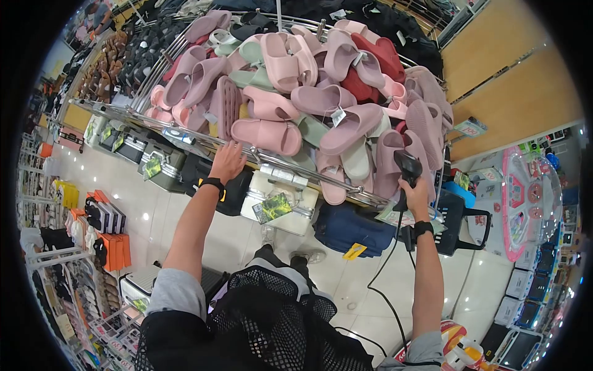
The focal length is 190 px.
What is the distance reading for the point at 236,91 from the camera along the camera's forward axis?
60.1 centimetres

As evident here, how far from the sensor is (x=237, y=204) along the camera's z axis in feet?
2.970

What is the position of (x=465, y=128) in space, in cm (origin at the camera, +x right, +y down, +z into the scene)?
(88.2, -34.4, 71.5)

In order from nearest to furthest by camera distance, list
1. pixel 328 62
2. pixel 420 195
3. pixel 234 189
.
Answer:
pixel 420 195
pixel 328 62
pixel 234 189

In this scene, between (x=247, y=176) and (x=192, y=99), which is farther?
(x=247, y=176)

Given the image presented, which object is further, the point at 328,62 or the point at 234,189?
the point at 234,189

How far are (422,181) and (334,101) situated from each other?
0.374 meters

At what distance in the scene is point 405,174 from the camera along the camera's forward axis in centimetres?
43.6

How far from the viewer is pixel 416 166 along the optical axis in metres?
0.433

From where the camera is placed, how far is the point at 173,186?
88.9 cm

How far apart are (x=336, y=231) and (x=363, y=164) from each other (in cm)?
42.8

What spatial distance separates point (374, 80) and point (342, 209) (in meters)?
0.601

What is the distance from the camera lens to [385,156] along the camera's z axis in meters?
0.564

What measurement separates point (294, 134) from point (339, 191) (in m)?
0.261

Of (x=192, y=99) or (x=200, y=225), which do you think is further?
(x=192, y=99)

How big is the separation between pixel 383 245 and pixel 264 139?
2.472 feet

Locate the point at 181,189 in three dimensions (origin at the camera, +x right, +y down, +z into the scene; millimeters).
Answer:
(-675, -10, 896)

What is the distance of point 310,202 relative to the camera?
3.000ft

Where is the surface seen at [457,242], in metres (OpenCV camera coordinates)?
(0.946, 0.316, 0.861)

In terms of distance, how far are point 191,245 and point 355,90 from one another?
67.0 cm

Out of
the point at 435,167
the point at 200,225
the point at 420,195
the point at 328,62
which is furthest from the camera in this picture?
the point at 435,167

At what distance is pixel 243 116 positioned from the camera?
663 mm

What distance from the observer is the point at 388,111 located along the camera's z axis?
60.5 cm
